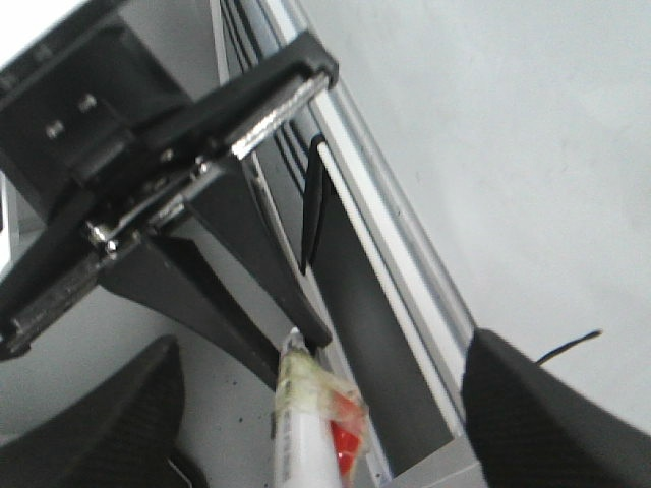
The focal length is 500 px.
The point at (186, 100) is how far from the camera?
16.9 cm

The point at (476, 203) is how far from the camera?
25.5 cm

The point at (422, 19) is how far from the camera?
25.9 cm

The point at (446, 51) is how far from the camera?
24.6 cm

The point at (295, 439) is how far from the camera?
11.2 cm

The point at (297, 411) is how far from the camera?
12.4 cm

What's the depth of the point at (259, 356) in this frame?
16.9 cm

